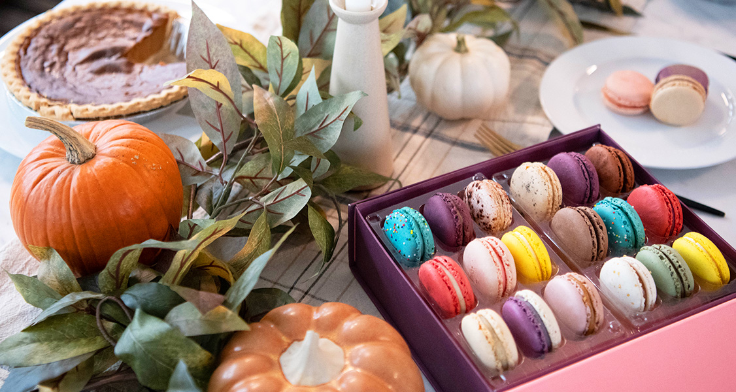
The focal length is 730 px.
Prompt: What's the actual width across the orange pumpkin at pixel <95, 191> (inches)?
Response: I'd say 5 in.

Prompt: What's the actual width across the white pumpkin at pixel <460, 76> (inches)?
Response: I'd say 4 in.

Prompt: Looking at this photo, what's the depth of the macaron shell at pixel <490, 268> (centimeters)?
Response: I'd say 49 cm.

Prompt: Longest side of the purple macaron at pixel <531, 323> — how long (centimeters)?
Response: I'd say 4 cm.

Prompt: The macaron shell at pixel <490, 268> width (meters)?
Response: 0.04 m wide.

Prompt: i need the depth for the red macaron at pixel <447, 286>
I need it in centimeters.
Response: Depth: 48 cm.

